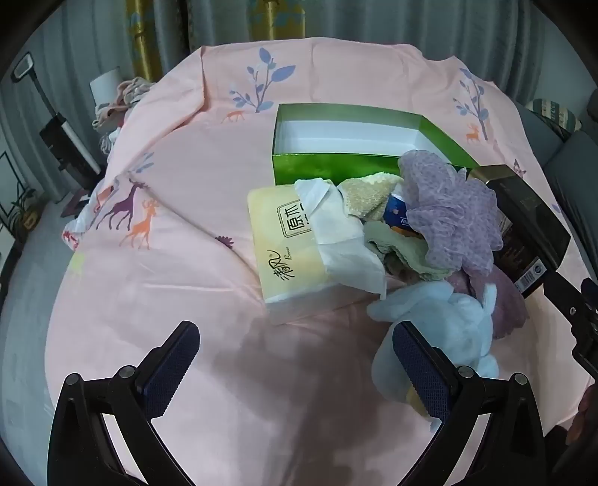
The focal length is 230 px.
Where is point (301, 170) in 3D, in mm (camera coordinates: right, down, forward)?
(4, -86, 222)

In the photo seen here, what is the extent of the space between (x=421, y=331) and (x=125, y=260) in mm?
299

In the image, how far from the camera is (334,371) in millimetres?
160

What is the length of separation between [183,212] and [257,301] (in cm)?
16.3

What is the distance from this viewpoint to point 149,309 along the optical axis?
19.0 cm

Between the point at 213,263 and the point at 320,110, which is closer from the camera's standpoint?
the point at 213,263

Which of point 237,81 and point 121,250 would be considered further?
point 237,81

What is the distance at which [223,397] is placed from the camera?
147 mm

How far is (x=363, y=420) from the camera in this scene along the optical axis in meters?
0.134

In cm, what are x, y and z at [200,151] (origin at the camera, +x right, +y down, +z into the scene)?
(-17.3, -18.8, 35.9)

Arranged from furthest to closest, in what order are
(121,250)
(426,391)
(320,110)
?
(320,110)
(121,250)
(426,391)

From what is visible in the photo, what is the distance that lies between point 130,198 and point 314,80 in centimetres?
46.7

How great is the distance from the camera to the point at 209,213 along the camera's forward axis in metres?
0.267

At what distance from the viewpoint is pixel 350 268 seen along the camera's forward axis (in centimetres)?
15.7

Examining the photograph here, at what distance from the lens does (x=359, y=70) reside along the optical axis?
1.344ft

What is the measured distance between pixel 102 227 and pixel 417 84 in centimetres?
73.5

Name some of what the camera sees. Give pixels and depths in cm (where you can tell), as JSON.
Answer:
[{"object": "cream towel", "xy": [374, 194], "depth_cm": 20.0}, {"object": "light blue plush cloth", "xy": [449, 325], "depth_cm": 9.8}, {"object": "mauve quilted cloth", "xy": [501, 303]}, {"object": "open green box", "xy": [348, 150]}, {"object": "pink sheet", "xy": [168, 299], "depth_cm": 19.7}, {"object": "lamp", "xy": [108, 90]}]

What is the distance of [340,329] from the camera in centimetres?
18.2
